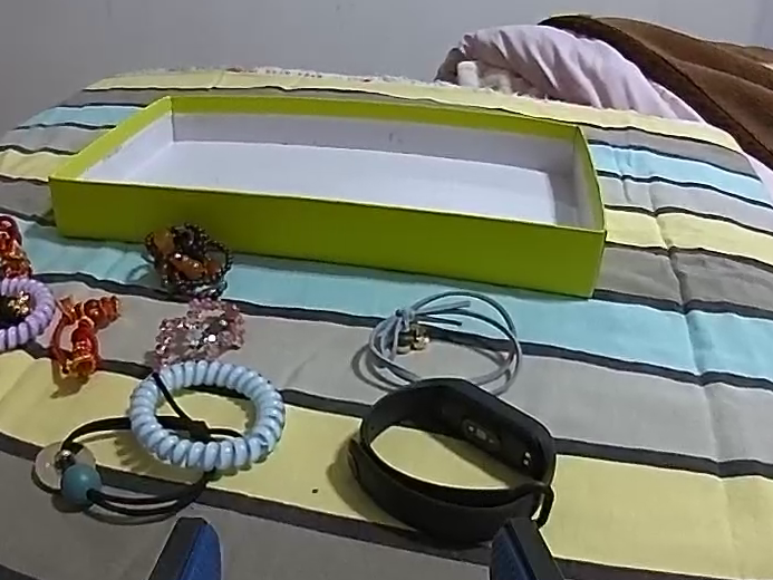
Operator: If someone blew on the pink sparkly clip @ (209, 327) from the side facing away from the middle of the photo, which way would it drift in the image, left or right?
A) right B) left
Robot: A
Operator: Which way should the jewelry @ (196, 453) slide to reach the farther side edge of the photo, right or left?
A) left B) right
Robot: B
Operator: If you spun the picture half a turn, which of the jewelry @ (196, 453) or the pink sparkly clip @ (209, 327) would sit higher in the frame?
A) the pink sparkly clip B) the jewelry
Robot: B
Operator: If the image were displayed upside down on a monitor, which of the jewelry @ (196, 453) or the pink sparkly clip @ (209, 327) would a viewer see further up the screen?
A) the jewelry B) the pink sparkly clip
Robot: A
